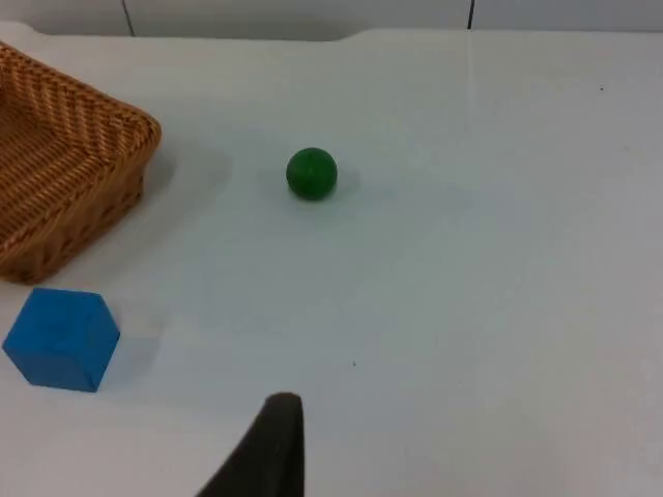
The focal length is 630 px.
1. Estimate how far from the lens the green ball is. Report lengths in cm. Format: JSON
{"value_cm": 53.3}
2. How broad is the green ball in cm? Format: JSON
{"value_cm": 4.4}
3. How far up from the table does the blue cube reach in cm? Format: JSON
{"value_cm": 5.6}
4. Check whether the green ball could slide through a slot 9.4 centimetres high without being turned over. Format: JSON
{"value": true}
